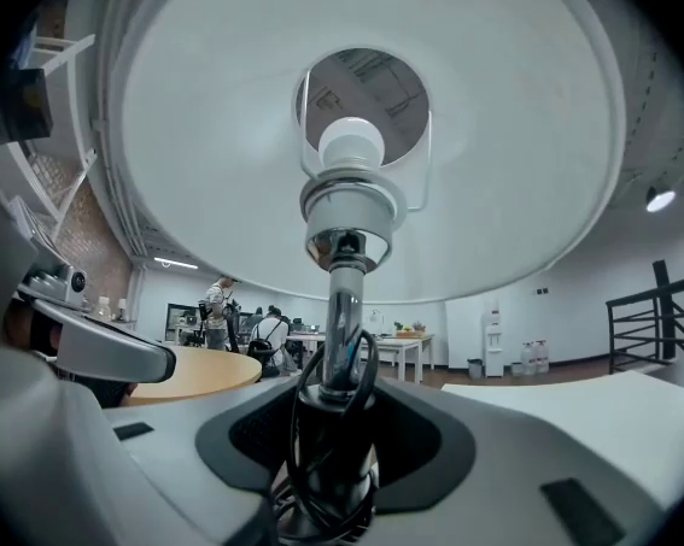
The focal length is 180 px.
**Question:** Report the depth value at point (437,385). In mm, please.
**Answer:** About 2200 mm from the camera.

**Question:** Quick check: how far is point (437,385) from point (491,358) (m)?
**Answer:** Roughly 0.983 m.

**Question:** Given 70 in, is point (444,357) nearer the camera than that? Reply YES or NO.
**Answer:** NO

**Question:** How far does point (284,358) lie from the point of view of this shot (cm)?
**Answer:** Looks like 193.0 cm.

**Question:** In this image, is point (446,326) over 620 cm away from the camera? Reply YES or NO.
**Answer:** NO

